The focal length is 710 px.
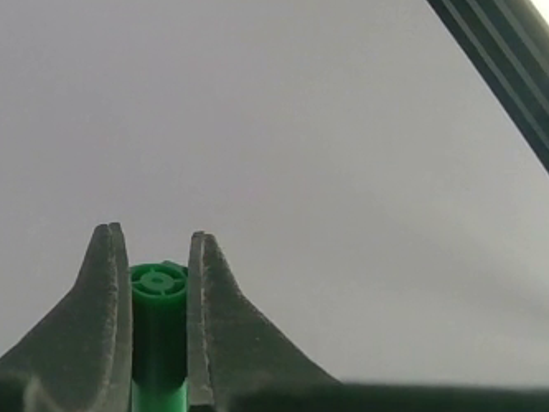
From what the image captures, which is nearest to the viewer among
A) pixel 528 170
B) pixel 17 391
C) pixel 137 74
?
pixel 17 391

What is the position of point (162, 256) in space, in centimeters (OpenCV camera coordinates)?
(-13.3, 5.8, 82.5)

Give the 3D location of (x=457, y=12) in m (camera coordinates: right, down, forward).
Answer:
(0.767, -0.830, 3.096)

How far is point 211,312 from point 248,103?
76.6 centimetres

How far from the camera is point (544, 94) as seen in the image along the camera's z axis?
2981mm

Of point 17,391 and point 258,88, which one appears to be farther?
point 258,88

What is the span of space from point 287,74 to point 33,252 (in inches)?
14.51

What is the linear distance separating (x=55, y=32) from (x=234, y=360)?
0.807 metres

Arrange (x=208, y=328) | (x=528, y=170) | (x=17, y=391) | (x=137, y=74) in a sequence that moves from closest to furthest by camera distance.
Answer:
(x=17, y=391) → (x=208, y=328) → (x=137, y=74) → (x=528, y=170)

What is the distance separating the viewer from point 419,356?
875 millimetres

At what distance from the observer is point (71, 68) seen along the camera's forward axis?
2.674 ft

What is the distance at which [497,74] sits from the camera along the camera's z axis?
3.116 meters

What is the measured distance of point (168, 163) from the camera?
32.71 inches

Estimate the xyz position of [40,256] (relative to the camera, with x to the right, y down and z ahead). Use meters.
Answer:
(-0.272, 0.059, 0.799)

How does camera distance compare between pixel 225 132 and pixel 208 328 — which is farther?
pixel 225 132

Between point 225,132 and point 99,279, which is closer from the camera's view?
point 99,279

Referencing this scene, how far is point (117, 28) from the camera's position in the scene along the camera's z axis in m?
0.827

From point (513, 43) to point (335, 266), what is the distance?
236.7cm

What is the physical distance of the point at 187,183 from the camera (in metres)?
0.834

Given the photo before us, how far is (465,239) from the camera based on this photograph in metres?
0.892

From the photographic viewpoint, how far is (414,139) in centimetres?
88.6

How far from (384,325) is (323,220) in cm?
14.2

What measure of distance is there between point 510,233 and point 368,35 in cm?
29.4
